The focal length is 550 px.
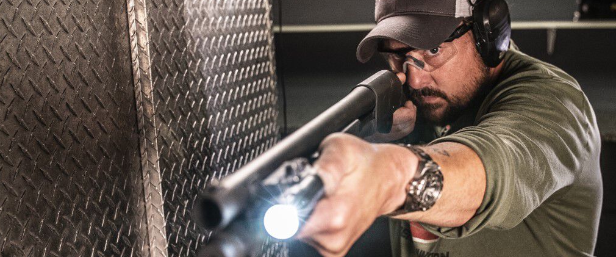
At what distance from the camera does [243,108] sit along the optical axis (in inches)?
66.3

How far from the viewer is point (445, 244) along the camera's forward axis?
5.16ft

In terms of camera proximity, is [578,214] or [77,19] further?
[578,214]

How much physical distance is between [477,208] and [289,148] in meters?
0.40

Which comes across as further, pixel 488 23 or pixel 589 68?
pixel 589 68

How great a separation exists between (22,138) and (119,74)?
304mm

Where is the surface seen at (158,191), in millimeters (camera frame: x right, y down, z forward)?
(-356, 152, 1325)

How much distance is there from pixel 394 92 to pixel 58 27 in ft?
2.38

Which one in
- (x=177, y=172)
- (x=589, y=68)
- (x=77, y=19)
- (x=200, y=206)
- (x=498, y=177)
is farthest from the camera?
(x=589, y=68)

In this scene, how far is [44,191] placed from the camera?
101 cm

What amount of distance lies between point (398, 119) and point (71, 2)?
90 centimetres

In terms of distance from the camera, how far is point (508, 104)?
122cm

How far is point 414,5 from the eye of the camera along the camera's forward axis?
145 centimetres

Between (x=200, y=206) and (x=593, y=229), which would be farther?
(x=593, y=229)

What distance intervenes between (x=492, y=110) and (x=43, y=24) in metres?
0.96

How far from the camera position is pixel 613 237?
10.8ft

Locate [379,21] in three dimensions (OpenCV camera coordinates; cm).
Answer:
(21, -31, 157)

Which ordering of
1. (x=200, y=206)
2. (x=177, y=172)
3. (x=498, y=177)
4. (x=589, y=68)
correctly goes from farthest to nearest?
(x=589, y=68), (x=177, y=172), (x=498, y=177), (x=200, y=206)

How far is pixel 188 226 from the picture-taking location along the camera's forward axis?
4.71 ft

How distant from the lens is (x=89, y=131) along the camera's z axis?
44.7 inches

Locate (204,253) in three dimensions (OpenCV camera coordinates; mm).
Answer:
(-111, 134, 591)

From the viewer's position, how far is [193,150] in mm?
1439

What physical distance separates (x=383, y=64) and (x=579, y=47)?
1216 mm
